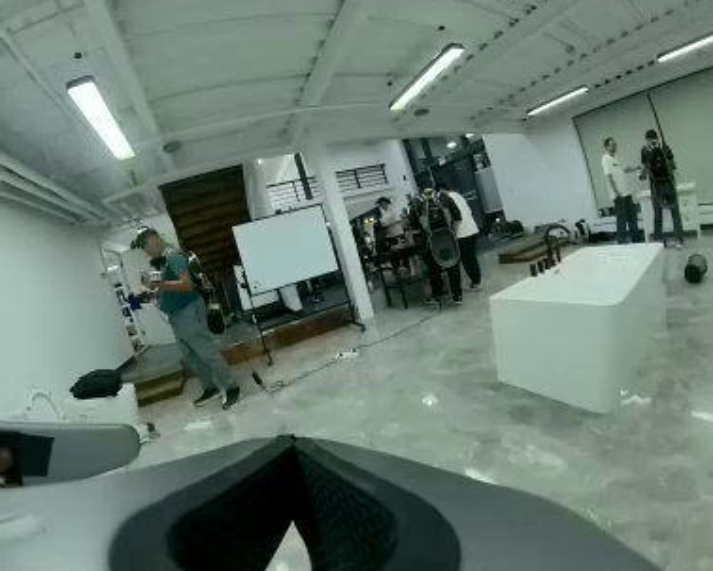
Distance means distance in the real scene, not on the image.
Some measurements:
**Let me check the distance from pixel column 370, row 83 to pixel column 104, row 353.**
Around 15.7 ft.

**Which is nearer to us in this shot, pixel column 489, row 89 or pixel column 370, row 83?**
Going with pixel column 370, row 83.

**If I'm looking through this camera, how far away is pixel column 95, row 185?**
I'd say 8.3 ft.

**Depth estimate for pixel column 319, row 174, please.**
It's roughly 12.3 ft from the lens.

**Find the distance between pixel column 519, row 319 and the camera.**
The camera is 5.0 ft from pixel column 519, row 319.

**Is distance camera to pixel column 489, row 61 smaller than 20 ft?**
yep

